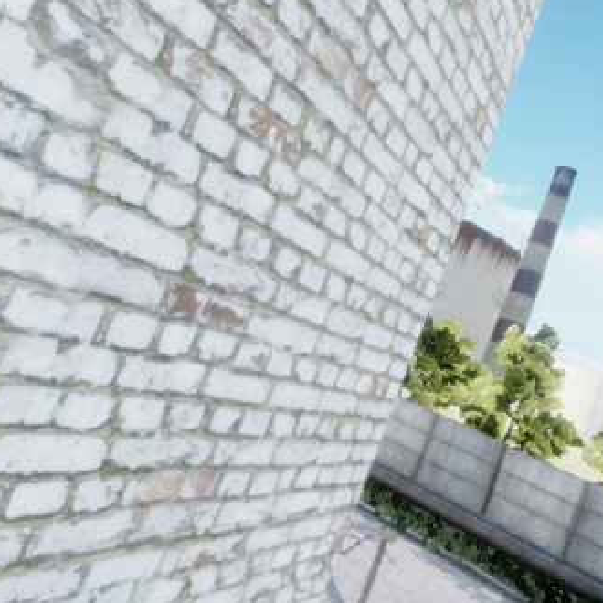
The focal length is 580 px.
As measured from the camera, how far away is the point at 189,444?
4.25m

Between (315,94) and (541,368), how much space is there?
911 inches

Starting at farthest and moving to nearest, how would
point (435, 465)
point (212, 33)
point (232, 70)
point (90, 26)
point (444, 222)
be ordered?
point (435, 465), point (444, 222), point (232, 70), point (212, 33), point (90, 26)

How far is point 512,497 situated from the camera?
22.2 m

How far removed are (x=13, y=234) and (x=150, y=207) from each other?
791 millimetres

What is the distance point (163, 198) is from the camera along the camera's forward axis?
11.0ft

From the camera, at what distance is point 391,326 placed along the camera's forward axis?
6.41 m

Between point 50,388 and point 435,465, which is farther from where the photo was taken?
point 435,465

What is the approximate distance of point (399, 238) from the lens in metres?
5.92

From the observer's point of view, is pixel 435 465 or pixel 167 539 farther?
pixel 435 465

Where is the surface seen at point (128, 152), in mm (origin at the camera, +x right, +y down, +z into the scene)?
(-923, -804, 3070)

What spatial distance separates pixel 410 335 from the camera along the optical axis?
6.89m

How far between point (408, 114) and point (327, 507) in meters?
4.15

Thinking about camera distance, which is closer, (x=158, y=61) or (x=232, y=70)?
(x=158, y=61)

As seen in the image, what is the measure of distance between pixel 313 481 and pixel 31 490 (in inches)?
127

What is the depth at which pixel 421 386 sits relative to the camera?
28338 mm

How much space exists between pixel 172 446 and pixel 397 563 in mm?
14813

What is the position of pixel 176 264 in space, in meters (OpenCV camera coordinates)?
(-0.77, -0.24, 3.60)

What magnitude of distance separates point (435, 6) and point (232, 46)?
264 cm

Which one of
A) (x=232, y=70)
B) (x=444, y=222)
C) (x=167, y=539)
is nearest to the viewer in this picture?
(x=232, y=70)

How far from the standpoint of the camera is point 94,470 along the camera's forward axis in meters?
3.61

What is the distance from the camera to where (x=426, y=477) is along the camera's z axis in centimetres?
2403

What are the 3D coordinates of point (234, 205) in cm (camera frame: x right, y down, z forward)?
(-44, -65, 385)
